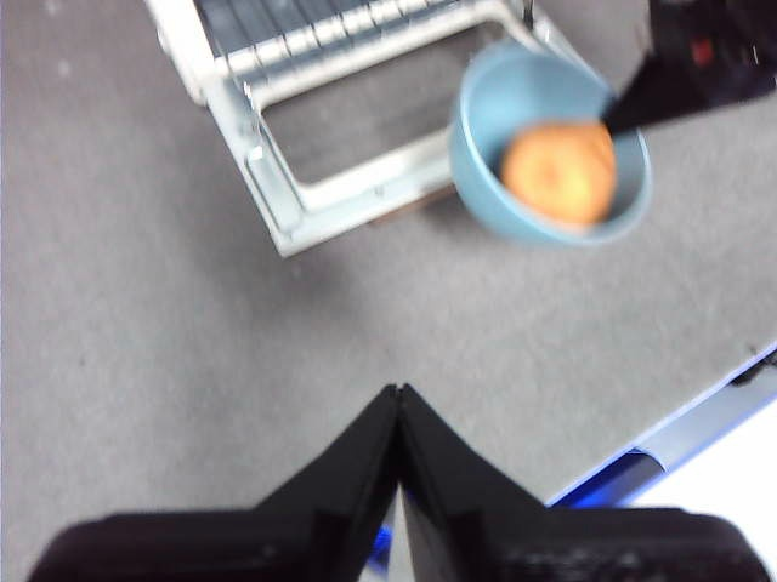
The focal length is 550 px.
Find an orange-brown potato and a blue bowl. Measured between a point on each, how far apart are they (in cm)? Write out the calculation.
Orange-brown potato: pixel (556, 164), depth ≈ 34.1 cm
Blue bowl: pixel (516, 87), depth ≈ 37.3 cm
Gap across the image ≈ 6.2 cm
Depth gap = 37.3 − 34.1 = 3.2 cm
Straight-line distance = √(gap across the image² + depth gap²) = √(6.2² + 3.2²) = 7.0 cm
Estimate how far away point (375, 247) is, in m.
0.443
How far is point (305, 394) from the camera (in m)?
0.400
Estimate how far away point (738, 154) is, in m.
0.487
